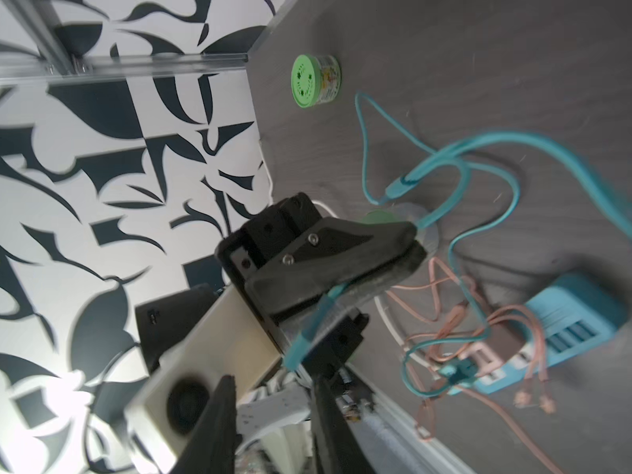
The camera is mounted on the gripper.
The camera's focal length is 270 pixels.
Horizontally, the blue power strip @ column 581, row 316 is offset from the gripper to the right.
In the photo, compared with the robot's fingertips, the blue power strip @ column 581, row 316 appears higher.
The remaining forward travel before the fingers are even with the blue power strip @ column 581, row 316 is 4 inches.
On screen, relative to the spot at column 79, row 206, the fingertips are lower.
